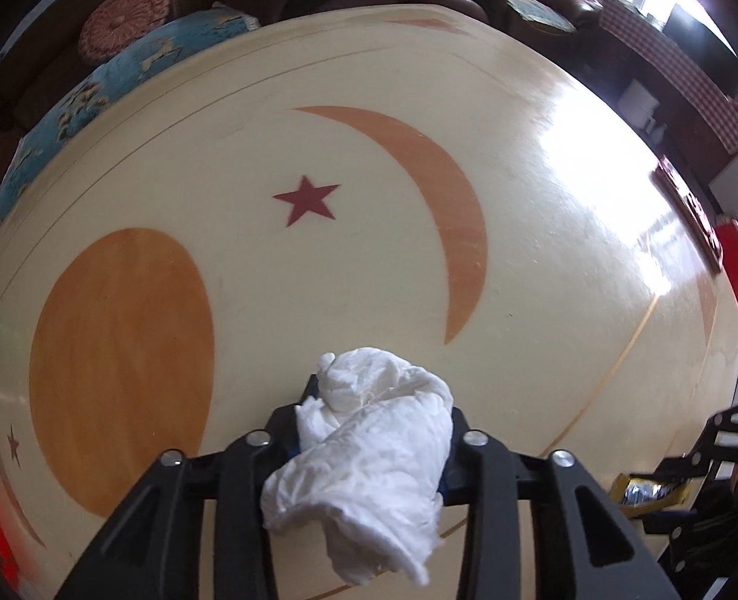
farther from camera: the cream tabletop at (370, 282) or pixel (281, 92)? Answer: pixel (281, 92)
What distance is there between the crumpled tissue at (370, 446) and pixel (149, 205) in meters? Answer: 0.209 m
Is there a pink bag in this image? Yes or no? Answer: no
